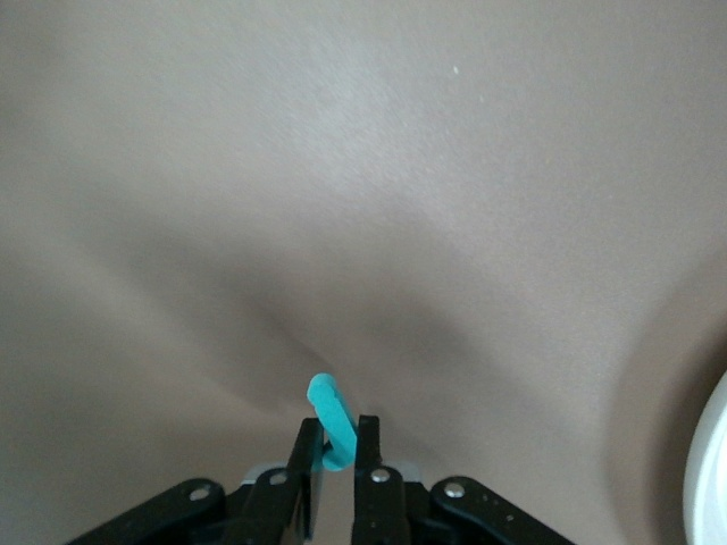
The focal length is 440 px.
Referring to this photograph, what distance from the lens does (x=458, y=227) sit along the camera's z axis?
170 millimetres

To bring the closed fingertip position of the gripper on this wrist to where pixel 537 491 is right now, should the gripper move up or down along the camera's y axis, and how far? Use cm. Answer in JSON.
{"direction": "down", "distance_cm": 3.0}

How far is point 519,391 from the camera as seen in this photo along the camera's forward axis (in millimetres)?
182

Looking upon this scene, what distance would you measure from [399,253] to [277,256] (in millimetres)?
47

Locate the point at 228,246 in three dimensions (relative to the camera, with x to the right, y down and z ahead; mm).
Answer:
(-53, -12, 169)

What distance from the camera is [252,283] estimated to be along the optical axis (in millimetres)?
172

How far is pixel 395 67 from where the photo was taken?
16.0 cm

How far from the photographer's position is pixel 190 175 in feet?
0.540

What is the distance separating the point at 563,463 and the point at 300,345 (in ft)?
0.405

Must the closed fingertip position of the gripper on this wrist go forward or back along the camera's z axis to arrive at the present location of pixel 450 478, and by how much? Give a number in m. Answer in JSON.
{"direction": "back", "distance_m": 0.051}

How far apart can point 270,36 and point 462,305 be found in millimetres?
123

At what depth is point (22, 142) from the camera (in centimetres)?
16.1

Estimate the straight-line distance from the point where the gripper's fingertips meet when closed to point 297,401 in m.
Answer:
0.027

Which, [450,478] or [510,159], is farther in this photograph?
[510,159]

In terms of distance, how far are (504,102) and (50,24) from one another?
0.165 metres

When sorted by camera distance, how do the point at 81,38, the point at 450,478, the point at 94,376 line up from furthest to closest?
the point at 94,376 → the point at 81,38 → the point at 450,478

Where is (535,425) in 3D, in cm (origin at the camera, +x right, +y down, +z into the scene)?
(7.1, 6.2, 18.4)

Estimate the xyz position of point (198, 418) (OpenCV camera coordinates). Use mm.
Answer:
(-70, 58, 181)

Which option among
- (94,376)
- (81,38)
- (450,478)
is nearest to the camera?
(450,478)

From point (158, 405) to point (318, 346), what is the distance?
0.232 ft

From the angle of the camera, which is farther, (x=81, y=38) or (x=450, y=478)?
(x=81, y=38)

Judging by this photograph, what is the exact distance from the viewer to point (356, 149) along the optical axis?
164 millimetres

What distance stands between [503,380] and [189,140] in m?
0.155

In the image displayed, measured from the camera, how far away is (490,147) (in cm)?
16.5

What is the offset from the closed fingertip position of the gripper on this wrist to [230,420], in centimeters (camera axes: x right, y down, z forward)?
(-4.6, -0.3, 1.7)

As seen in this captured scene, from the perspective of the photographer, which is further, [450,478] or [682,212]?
[682,212]

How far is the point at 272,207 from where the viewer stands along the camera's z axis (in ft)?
0.548
